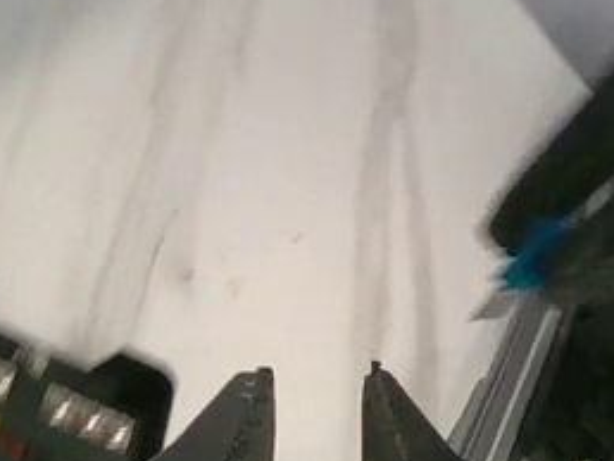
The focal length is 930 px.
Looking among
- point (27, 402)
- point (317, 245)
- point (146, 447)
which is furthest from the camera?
point (317, 245)

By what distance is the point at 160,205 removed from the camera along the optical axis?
0.38 metres

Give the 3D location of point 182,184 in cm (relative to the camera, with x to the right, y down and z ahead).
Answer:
(-5.1, -1.9, 38.7)

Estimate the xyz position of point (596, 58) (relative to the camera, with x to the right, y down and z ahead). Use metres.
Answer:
(0.221, -0.131, 0.714)

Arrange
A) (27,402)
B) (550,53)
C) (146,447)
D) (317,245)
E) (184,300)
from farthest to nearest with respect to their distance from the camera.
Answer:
(550,53) > (317,245) > (184,300) > (27,402) > (146,447)

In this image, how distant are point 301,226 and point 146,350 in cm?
11.0

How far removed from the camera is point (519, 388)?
1.556 feet

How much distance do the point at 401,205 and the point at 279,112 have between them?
0.08 meters

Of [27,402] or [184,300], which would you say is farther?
[184,300]

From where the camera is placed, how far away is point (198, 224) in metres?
0.38

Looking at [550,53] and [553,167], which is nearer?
[553,167]

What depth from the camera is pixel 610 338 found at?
49.8 cm

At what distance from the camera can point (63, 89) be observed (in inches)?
14.55

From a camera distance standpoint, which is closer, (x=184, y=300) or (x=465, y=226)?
(x=184, y=300)

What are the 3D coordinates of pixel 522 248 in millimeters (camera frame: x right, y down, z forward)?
(32, 3, 136)

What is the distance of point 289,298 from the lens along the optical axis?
398mm

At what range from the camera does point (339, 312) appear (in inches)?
16.29

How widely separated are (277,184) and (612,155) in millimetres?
301

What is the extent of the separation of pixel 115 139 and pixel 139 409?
123 mm

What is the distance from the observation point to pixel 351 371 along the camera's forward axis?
404mm

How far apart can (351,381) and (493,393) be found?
98 mm

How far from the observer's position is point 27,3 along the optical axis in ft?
1.24

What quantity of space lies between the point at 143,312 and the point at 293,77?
0.556 feet
